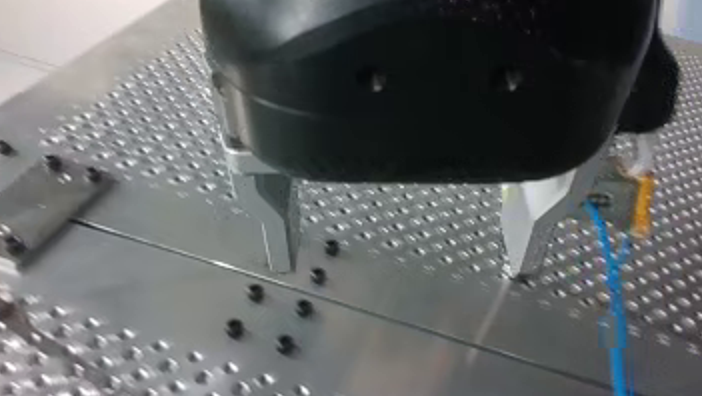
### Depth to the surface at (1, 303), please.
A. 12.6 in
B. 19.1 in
A

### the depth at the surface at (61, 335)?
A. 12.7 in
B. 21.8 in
A

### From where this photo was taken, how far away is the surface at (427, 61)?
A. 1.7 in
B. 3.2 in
B

